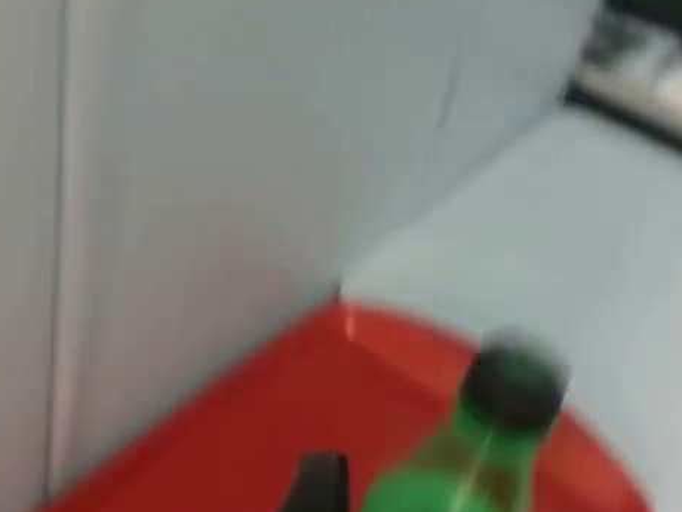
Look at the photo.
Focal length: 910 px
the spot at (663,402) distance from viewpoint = 707 mm
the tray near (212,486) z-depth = 538 mm
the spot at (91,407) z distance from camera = 482 mm
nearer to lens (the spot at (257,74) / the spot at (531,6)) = the spot at (257,74)
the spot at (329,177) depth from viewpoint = 598 mm
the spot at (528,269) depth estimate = 819 mm
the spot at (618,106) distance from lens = 1205 mm
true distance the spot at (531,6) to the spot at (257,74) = 428 mm
